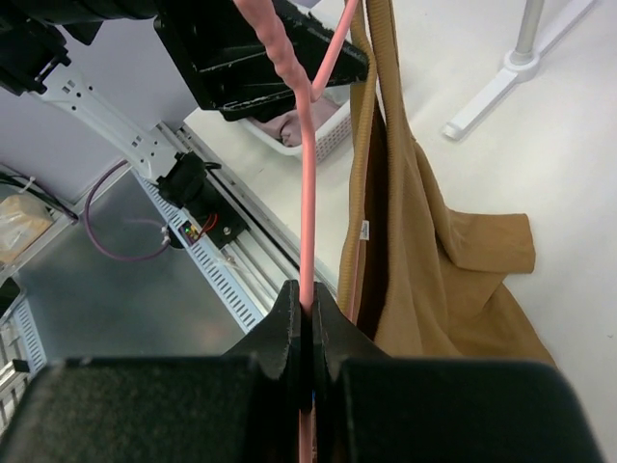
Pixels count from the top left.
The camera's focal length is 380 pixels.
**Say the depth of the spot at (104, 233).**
80.4 cm

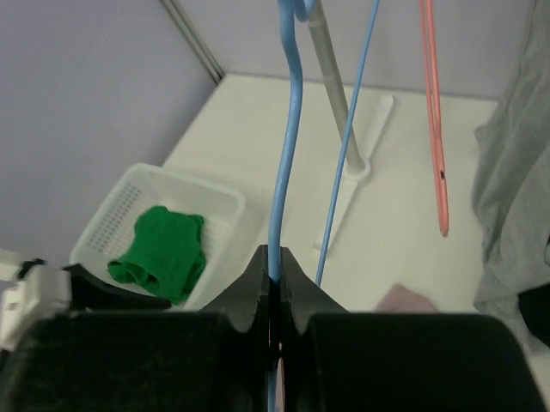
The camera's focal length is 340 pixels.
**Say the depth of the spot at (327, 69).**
43.2 cm

